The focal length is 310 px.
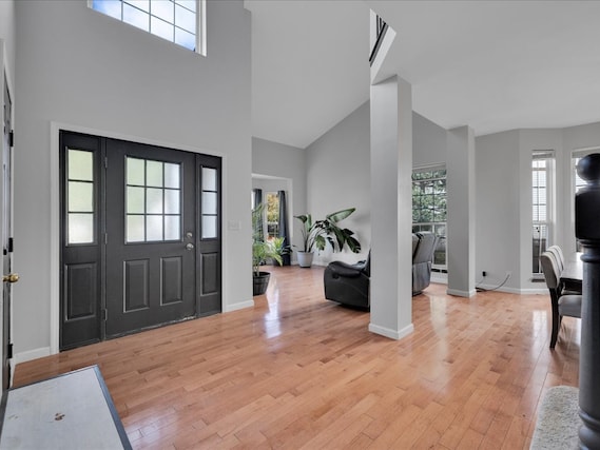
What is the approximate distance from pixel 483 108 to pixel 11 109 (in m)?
5.03

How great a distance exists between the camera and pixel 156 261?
3575mm

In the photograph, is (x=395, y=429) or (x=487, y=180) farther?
(x=487, y=180)

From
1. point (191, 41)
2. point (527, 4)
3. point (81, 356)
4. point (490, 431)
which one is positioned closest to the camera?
point (490, 431)

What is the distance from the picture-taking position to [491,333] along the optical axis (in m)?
3.19

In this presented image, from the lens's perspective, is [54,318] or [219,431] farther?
[54,318]

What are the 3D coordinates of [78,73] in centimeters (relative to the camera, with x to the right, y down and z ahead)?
(-215, -148, 307)

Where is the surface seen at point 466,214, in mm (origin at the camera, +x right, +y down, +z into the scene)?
(2635, -165, 4777)

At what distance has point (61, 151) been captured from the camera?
118 inches

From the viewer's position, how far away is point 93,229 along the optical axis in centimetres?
318

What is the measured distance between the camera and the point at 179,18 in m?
3.93

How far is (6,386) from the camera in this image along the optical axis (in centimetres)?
220

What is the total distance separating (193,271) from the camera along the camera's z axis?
12.7 feet

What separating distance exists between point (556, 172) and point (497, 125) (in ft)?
4.03

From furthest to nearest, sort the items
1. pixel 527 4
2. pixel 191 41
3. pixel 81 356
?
pixel 191 41
pixel 81 356
pixel 527 4

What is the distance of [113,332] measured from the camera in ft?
10.7

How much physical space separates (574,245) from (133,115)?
6379mm

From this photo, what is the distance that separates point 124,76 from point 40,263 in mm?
2051

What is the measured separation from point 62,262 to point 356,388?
2.88 m

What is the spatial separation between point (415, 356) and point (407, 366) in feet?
0.74

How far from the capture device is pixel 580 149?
4621 millimetres

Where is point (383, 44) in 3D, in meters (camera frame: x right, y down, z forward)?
(0.79, -1.71, 2.90)

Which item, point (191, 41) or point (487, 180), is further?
point (487, 180)
